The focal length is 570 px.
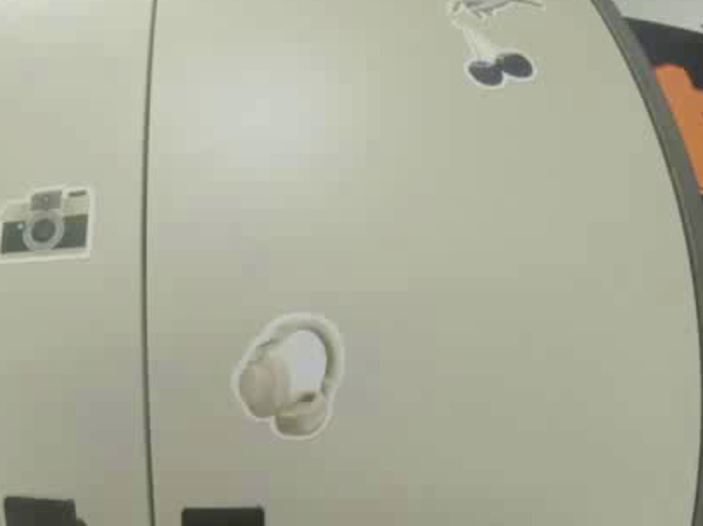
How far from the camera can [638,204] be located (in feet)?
0.831

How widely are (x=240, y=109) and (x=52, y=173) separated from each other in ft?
0.307

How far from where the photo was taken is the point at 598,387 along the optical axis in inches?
8.79

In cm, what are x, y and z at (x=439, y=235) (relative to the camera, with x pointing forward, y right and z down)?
(23.5, 3.8, -1.4)

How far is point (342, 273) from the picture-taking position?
8.89 inches

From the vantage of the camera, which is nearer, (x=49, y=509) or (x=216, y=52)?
(x=49, y=509)

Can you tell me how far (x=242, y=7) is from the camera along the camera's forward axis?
268 millimetres

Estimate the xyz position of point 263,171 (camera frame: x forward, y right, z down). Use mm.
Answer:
(237, -36, -46)

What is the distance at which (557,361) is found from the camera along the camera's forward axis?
22.4 centimetres

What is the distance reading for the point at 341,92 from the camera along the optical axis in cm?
25.3

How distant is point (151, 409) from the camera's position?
0.662 feet

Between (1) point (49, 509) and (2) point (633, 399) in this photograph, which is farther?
(2) point (633, 399)

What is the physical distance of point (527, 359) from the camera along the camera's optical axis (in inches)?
8.78

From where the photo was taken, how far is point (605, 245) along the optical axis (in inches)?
9.59

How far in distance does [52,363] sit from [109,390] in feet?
0.099

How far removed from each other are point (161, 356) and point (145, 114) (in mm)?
131

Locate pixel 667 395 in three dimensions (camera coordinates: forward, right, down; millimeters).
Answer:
(226, 154, 59)

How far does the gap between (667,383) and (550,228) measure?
0.099 metres
